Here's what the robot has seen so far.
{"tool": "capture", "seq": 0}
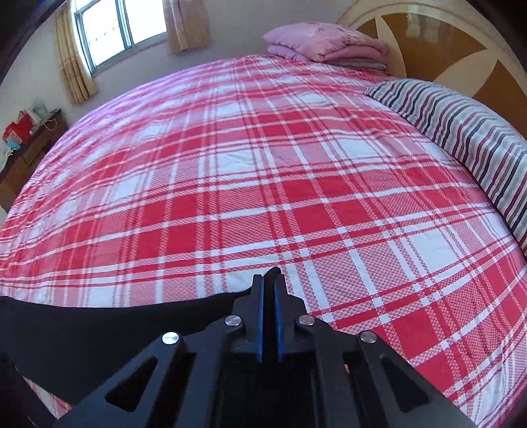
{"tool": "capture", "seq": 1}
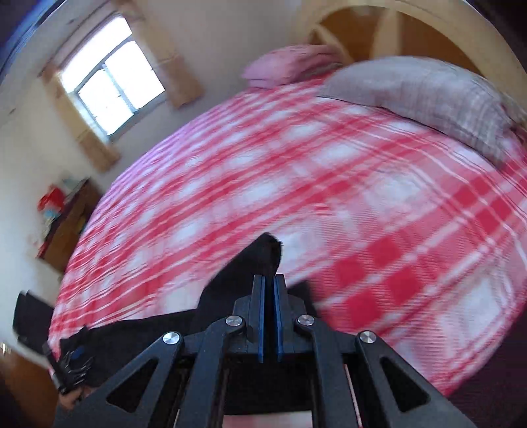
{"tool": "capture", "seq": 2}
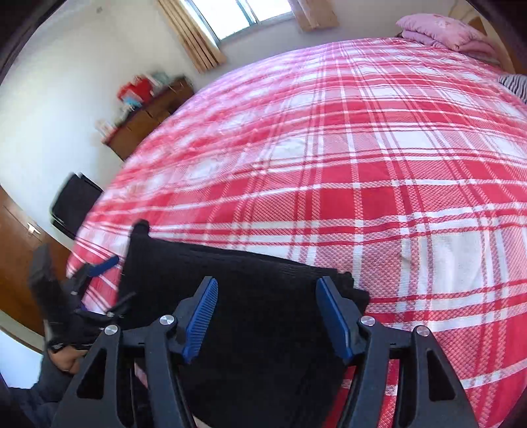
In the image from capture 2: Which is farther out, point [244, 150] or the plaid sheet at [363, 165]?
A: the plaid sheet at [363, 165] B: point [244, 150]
B
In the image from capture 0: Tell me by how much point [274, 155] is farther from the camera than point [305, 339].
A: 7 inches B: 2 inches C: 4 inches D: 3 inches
A
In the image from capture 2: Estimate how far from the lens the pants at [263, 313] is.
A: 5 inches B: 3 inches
A
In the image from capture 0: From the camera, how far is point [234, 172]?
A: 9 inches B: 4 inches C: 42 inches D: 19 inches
A
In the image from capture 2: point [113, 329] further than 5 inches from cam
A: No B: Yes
A
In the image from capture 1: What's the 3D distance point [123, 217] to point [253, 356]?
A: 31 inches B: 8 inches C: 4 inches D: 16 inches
A
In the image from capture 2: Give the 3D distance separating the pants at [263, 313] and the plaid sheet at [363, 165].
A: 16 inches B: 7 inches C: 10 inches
B
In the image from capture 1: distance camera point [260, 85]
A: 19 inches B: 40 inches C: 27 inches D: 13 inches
B
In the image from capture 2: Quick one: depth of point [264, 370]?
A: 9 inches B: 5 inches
B
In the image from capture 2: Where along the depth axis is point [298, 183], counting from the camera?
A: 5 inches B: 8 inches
B
